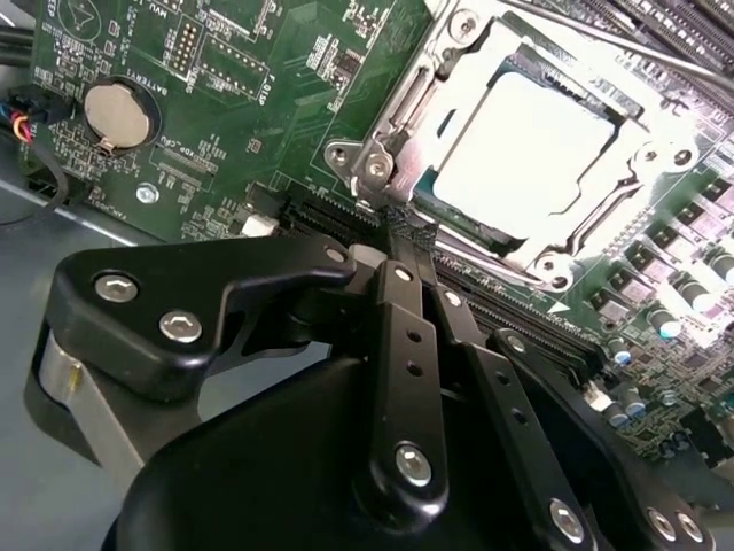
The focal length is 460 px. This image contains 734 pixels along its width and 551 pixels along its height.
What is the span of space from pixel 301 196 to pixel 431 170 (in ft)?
0.143

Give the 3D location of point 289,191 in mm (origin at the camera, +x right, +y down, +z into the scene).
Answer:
(-25, -27, 150)

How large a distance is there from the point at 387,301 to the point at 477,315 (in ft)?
0.276

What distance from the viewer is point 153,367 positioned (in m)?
0.066

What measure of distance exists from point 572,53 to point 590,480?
11.1 cm

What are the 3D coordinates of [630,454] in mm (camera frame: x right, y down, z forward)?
(54, 37, 92)

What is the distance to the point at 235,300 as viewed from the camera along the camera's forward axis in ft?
0.287

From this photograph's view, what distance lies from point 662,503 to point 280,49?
0.469ft

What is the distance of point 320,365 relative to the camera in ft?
0.278

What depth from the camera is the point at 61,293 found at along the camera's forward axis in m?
0.068

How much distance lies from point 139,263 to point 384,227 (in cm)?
8.6

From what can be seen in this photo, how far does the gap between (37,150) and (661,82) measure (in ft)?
0.608

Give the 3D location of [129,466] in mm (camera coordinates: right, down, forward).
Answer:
(-33, 27, 63)

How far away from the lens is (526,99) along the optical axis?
128 millimetres

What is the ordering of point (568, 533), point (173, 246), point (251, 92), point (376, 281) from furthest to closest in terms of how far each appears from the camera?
point (251, 92), point (376, 281), point (173, 246), point (568, 533)

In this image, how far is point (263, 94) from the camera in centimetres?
14.0

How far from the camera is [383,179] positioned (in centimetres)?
14.6

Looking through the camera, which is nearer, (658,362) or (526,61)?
(526,61)

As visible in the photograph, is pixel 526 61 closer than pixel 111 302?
No

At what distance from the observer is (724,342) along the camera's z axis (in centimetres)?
18.1

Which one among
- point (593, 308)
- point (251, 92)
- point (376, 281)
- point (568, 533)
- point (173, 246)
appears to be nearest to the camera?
point (568, 533)

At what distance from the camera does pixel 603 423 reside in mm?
100
